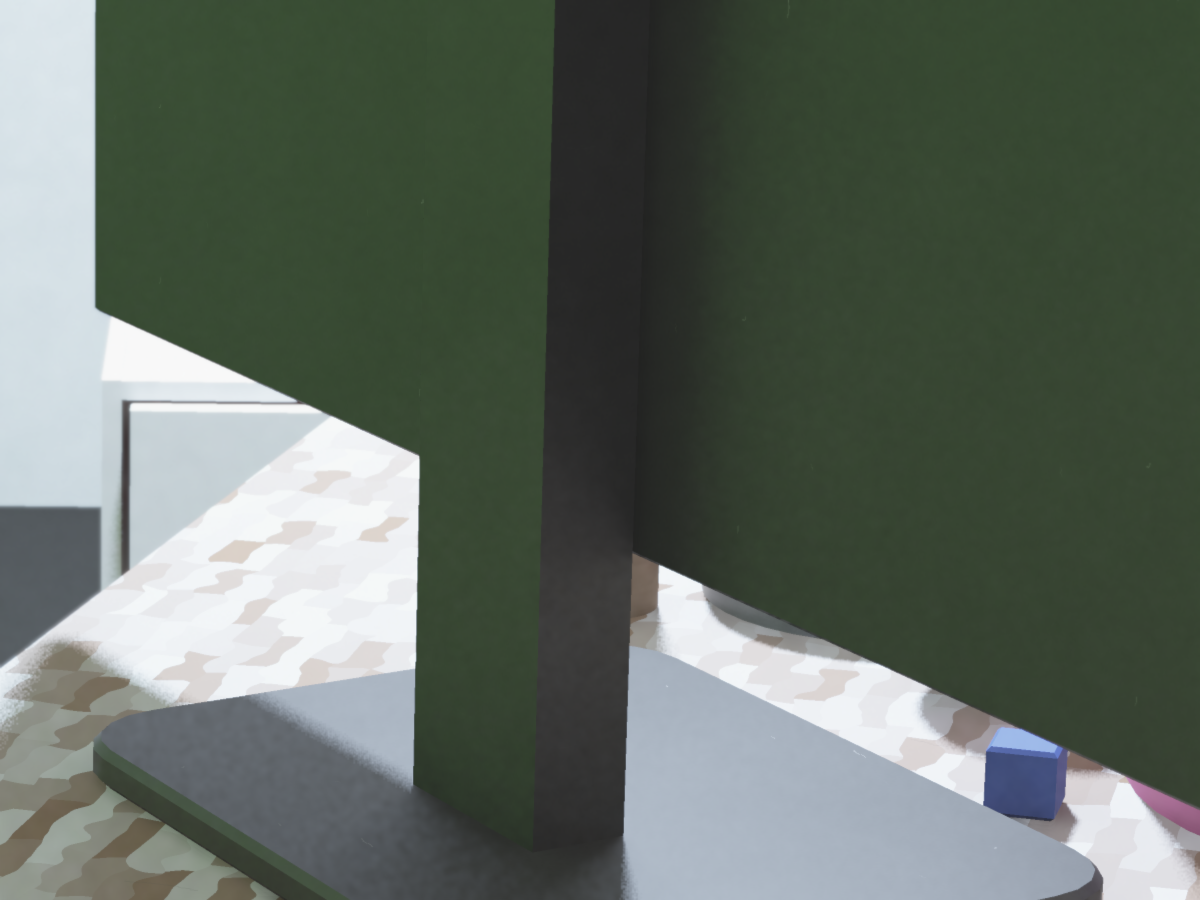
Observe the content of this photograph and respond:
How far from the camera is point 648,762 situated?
1.12 metres

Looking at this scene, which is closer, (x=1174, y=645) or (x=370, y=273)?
(x=1174, y=645)

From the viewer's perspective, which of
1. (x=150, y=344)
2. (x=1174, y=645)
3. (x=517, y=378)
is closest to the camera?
(x=1174, y=645)

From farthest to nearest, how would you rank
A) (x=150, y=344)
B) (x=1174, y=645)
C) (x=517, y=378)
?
1. (x=150, y=344)
2. (x=517, y=378)
3. (x=1174, y=645)

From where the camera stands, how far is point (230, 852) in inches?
41.99

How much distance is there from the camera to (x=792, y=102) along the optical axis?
0.98 m

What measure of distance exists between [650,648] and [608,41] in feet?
0.90

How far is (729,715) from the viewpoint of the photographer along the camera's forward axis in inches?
45.70

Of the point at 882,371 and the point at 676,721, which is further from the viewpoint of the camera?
the point at 676,721

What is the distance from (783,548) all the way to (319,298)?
0.21 m

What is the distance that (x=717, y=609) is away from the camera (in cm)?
128.7

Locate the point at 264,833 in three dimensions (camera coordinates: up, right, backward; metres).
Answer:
(-0.089, -0.078, -1.064)

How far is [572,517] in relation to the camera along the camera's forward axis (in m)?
1.04

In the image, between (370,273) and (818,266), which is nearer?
(818,266)

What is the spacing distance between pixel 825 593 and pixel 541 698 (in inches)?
3.49

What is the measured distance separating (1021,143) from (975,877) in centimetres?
20.9

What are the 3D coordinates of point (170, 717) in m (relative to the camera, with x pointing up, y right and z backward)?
(-0.067, -0.108, -1.146)

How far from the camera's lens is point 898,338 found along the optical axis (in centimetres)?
95.7

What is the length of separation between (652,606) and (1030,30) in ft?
1.32

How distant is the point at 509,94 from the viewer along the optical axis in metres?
1.03

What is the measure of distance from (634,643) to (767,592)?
0.806 ft

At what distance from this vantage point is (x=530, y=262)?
1.03 metres

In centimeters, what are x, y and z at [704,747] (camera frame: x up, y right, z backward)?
(-7.4, 2.6, -113.5)
